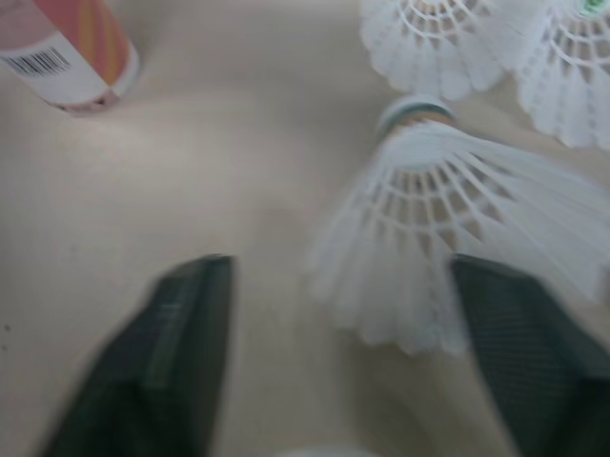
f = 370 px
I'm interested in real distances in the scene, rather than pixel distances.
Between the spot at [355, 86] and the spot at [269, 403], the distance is 125 mm.
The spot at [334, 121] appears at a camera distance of 149 mm.
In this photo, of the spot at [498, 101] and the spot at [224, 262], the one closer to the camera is the spot at [224, 262].
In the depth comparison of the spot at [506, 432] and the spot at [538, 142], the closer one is the spot at [506, 432].
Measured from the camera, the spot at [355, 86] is 156 mm away.
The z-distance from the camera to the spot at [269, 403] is 98 mm.
